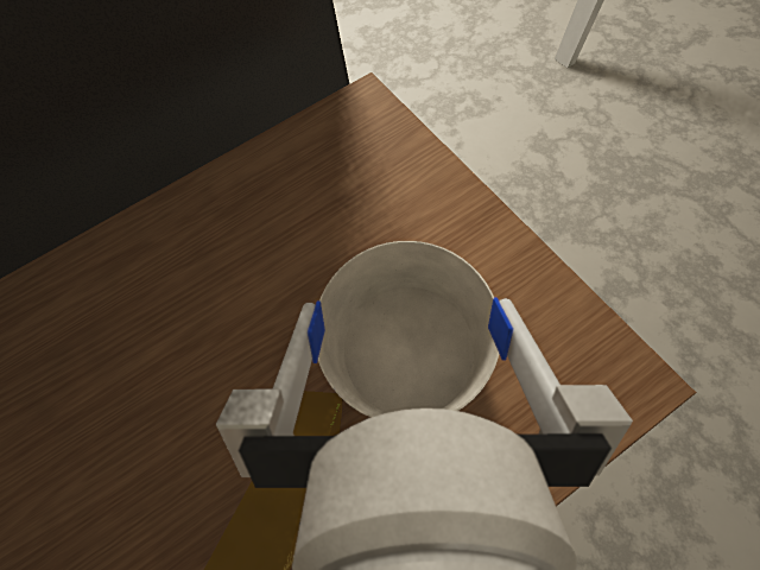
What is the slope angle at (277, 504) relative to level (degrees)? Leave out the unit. 49
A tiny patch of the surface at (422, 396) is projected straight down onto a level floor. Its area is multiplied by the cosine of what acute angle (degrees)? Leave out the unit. 0
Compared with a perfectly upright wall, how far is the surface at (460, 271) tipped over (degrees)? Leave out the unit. 0
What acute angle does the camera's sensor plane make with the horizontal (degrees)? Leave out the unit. 22
